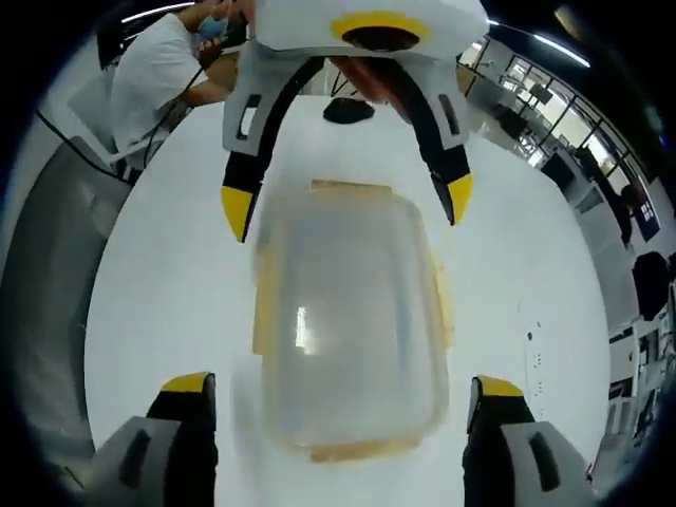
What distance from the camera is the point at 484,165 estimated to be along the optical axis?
36.6 cm

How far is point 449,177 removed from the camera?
118 millimetres

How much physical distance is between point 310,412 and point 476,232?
0.972ft

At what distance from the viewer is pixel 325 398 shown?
0.156 m

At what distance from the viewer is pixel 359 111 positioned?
31.8 cm

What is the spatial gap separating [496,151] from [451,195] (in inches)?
21.05

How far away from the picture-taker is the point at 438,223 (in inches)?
10.26

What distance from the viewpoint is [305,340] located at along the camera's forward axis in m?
0.172

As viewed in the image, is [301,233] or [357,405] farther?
[301,233]

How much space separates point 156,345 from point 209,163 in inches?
9.85

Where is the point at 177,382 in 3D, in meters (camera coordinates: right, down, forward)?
(-0.071, 0.050, 0.069)

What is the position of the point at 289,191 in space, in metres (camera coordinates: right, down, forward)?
(-0.057, -0.090, 0.247)

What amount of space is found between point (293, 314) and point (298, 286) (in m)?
0.026

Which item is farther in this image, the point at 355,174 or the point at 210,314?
the point at 355,174

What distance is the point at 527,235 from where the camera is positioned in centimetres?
29.6

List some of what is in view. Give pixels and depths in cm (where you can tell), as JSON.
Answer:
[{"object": "person", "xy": [157, 73]}, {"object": "container", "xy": [349, 333], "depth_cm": 18.0}, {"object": "white table", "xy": [157, 285], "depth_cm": 17.7}]

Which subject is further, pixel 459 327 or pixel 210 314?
pixel 459 327

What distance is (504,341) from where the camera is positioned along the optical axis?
0.673ft
